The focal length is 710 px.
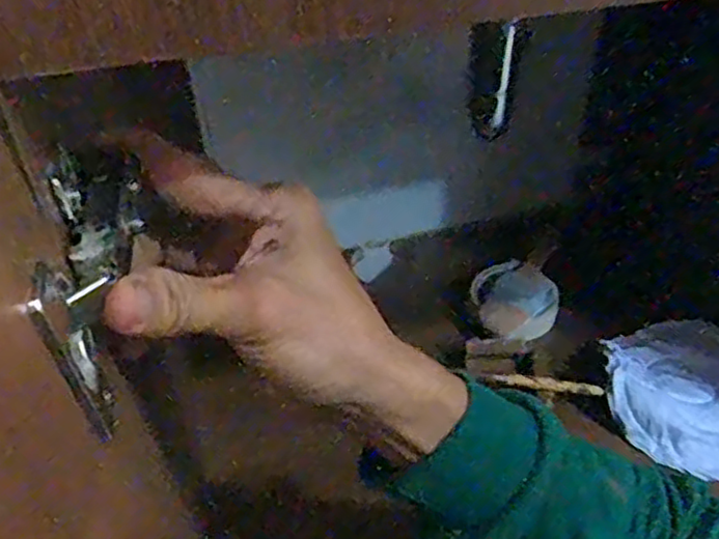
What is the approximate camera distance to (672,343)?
0.61m

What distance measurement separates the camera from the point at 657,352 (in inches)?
24.40

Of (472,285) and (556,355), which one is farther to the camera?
(472,285)

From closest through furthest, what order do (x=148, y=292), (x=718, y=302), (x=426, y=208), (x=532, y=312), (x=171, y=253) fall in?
(x=148, y=292)
(x=171, y=253)
(x=718, y=302)
(x=532, y=312)
(x=426, y=208)

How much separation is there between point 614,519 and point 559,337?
29.4 cm

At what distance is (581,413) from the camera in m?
0.61

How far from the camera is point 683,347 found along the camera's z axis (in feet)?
2.00

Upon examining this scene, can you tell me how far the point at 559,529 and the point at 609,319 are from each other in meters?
0.31

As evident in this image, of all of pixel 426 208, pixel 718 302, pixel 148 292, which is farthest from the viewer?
pixel 426 208

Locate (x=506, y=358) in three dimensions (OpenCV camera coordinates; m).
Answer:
(0.133, 0.080, 0.635)

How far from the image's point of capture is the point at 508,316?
669mm

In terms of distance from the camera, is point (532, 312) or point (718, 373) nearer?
point (718, 373)

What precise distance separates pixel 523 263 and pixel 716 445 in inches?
9.51

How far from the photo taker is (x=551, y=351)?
2.073 ft

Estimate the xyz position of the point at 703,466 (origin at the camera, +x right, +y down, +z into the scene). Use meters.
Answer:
(0.286, 0.164, 0.577)

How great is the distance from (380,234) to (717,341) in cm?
36.3

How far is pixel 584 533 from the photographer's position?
1.207 ft

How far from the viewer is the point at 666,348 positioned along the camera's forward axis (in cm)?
61.8

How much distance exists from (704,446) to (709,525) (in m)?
0.26

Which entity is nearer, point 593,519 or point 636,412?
point 593,519

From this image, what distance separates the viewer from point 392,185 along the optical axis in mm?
755

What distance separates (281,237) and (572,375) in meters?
0.41

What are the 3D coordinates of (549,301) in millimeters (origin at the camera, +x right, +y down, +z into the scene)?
(182, 30, 673)
